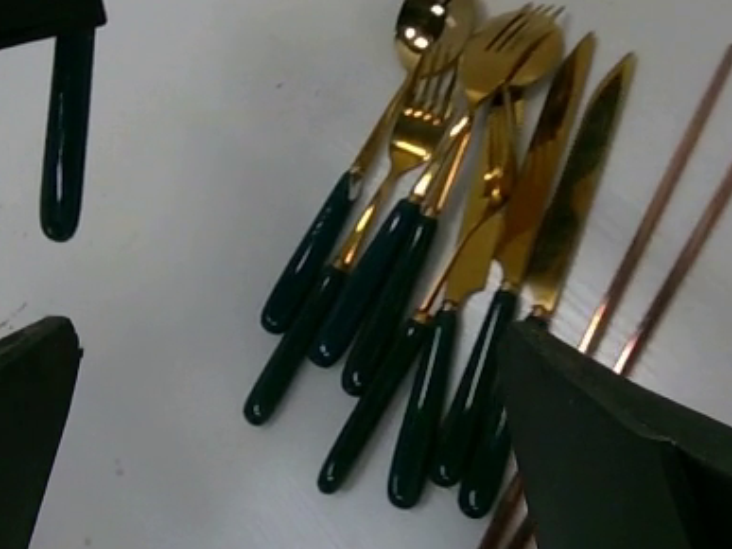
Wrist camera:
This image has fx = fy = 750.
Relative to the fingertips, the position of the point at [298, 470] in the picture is lower.
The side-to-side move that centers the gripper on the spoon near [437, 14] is 6.0 cm to the right.
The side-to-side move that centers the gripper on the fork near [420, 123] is 5.3 cm to the right.
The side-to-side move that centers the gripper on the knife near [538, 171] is 9.8 cm to the right.
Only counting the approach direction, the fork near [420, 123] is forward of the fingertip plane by 17.6 cm.
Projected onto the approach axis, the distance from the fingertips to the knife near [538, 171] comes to 14.0 cm.
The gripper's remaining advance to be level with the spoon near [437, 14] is 20.9 cm.
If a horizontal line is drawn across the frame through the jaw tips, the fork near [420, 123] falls above it.
